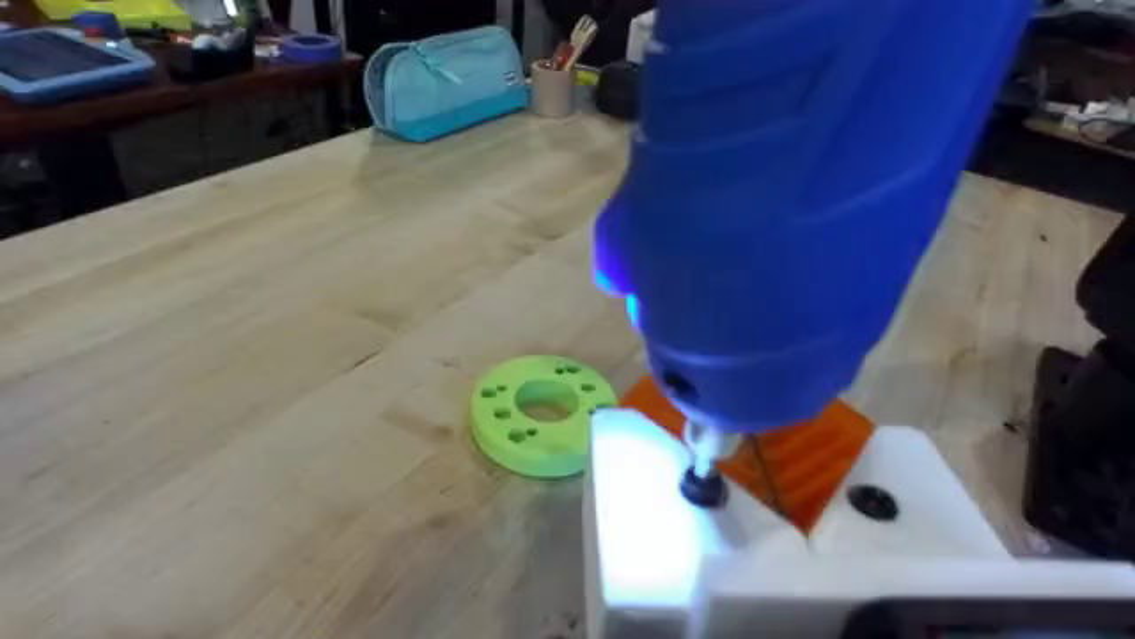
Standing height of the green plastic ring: 0.8 inches
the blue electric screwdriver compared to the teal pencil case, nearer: the blue electric screwdriver
